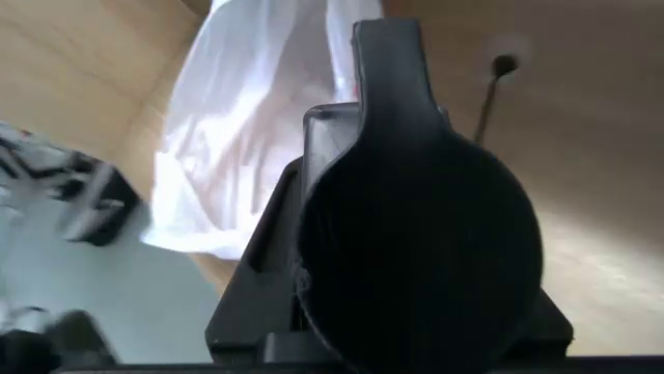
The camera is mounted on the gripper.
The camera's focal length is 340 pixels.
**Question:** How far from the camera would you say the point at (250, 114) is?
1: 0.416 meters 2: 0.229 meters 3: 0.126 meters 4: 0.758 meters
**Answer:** 1

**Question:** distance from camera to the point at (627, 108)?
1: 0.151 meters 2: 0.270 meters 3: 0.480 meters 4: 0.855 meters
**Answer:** 2

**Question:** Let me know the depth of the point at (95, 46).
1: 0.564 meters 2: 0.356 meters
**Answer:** 1

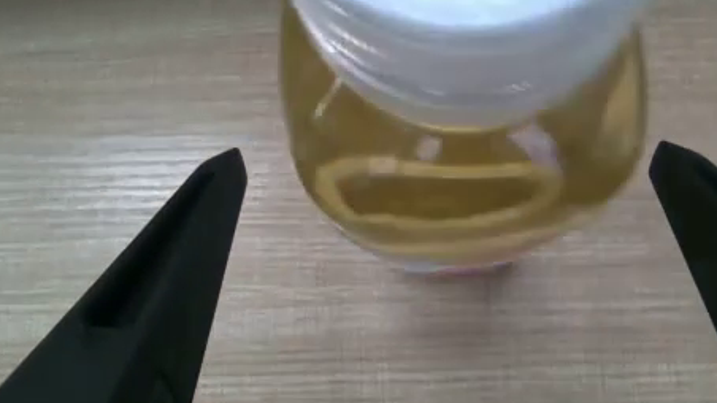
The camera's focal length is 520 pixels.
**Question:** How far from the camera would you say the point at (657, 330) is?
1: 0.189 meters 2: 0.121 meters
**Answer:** 1

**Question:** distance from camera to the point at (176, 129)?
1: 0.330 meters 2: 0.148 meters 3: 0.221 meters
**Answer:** 3

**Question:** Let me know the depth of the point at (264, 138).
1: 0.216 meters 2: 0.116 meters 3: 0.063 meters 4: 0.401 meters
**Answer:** 1

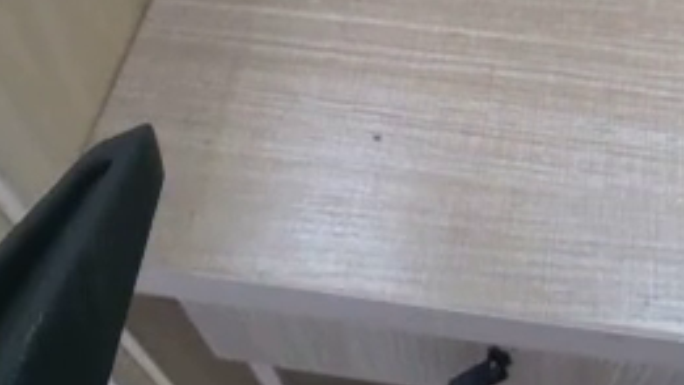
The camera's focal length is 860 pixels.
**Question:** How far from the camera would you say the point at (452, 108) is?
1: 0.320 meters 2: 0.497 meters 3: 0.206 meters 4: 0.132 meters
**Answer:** 1

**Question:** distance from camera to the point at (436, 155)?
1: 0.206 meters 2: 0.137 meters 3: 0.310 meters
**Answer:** 3

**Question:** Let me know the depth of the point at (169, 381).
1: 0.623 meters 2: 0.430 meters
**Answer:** 2

